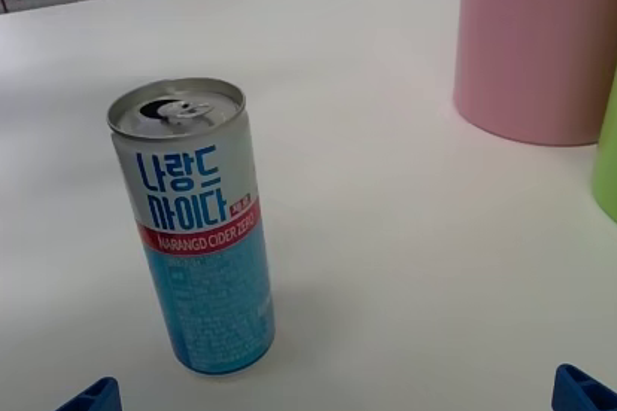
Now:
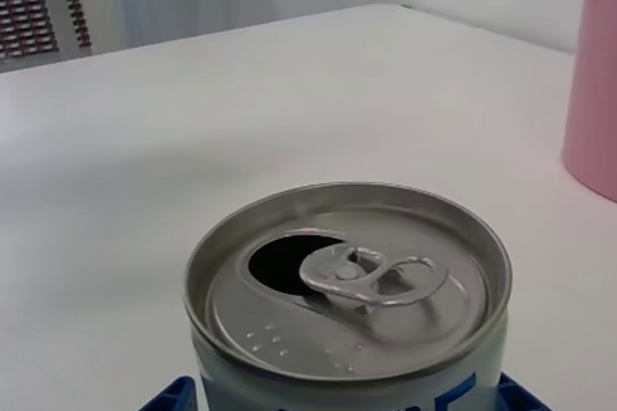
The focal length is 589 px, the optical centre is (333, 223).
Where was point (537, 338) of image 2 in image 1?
[381, 208]
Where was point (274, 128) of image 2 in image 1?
[238, 65]
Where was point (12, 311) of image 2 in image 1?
[32, 182]
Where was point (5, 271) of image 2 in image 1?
[27, 158]
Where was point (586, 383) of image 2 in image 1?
[402, 234]
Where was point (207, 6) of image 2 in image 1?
out of view
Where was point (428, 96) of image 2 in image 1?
[369, 42]
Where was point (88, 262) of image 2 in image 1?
[86, 154]
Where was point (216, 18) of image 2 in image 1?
out of view
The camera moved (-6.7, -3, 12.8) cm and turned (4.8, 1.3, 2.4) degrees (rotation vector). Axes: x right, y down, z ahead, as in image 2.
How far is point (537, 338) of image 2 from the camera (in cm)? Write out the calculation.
Same point in image 1: (381, 208)
Lens distortion: small
Without the rotation = (381, 208) rotated by (-4.8, -1.3, -2.4) degrees = (368, 256)
Disparity in x = 368 − 537 = -169 px
Pixels from centre = 368 − 333 = 35 px
Depth = (focal length × move right − pixels from centre × move ahead) ÷ disparity = (589 × (-6.7) − 35 × 12.8) ÷ (-169) = (-3946.3 − 448) ÷ (-169) = -4394.3 ÷ (-169) = 26.0 cm
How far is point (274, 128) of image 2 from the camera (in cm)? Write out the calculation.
Same point in image 1: (238, 65)
Lens distortion: small
Without the rotation = (238, 65) rotated by (-4.8, -1.3, -2.4) degrees = (221, 121)
Disparity in x = 221 − 274 = -53 px
Pixels from centre = 221 − 333 = -112 px
Depth = (focal length × move right − pixels from centre × move ahead) ÷ disparity = (589 × (-6.7) − (-112) × 12.8) ÷ (-53) = (-3946.3 − (-1433.6)) ÷ (-53) = -2512.7 ÷ (-53) = 47.4 cm
